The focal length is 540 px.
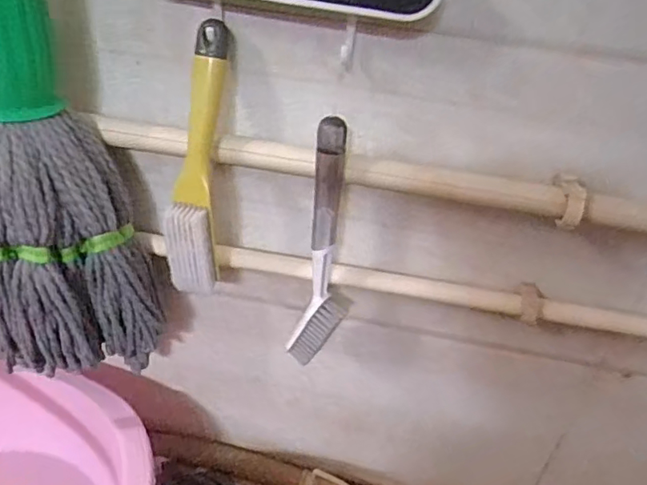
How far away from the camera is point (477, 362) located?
0.576 meters

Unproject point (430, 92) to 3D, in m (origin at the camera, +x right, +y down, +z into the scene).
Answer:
(0.089, -0.125, 0.445)

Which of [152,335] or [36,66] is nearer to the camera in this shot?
[36,66]

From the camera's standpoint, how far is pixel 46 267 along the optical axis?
1.457 feet

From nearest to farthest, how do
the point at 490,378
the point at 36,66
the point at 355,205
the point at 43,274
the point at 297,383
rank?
the point at 36,66 → the point at 43,274 → the point at 355,205 → the point at 490,378 → the point at 297,383

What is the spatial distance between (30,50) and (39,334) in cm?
24.2

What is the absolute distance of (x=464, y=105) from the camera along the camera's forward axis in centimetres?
44.6

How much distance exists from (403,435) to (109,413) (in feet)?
1.162

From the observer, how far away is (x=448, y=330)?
0.552 m

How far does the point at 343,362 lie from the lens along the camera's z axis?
0.615 m

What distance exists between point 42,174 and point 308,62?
8.90 inches

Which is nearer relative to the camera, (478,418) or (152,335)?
(152,335)

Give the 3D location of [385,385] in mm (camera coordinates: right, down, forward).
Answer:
(73, 168, 628)

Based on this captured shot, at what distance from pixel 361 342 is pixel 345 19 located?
337mm

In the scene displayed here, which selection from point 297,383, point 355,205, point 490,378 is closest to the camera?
point 355,205

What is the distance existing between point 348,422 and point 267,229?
301 mm

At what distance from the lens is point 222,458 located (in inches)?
28.08

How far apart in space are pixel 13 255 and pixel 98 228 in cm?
7.5

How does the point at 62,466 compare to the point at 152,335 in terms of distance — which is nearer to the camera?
the point at 152,335

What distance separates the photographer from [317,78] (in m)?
0.438

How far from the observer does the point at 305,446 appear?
72.6 centimetres

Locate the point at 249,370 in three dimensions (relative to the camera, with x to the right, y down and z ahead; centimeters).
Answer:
(-9.1, 15.7, 65.6)

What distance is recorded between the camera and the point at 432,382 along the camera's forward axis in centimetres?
60.9
